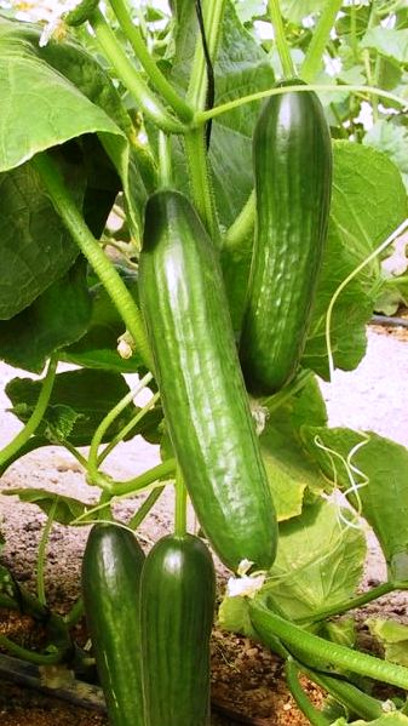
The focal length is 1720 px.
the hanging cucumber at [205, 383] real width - 4cm.
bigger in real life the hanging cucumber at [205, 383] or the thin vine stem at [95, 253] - The hanging cucumber.
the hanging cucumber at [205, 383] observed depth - 75cm.
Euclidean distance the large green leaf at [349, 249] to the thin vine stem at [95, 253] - 24cm.
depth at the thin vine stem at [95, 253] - 80cm.
